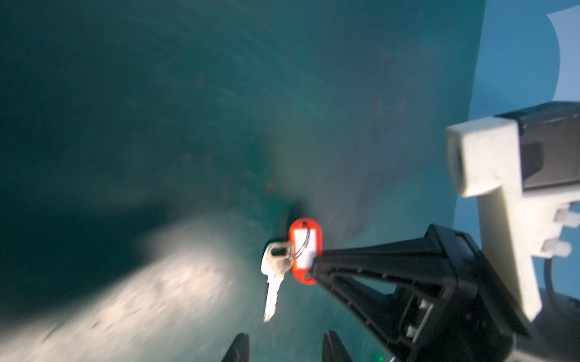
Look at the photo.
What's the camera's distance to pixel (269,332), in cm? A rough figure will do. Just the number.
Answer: 16
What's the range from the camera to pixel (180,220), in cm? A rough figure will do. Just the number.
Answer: 11
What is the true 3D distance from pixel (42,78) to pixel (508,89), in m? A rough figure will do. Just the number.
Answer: 0.58
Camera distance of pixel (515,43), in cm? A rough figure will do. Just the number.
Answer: 43
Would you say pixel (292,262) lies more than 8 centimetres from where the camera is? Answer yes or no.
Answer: Yes.
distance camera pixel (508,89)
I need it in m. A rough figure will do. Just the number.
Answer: 0.44
